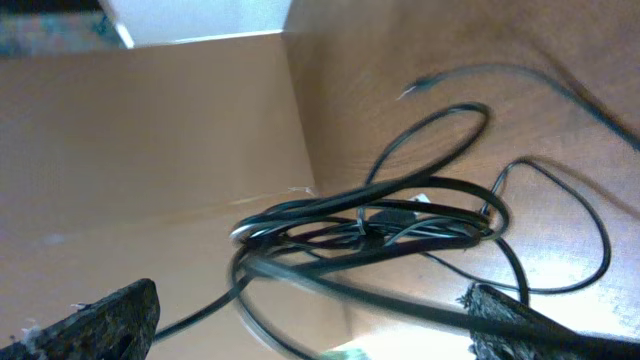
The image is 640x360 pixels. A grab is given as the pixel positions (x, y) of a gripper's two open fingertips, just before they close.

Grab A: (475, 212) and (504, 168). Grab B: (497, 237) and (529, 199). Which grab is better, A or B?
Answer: A

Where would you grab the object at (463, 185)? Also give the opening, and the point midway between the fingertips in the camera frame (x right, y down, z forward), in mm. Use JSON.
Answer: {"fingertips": [[480, 205], [498, 176]], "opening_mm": 37, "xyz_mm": [155, 11, 291]}

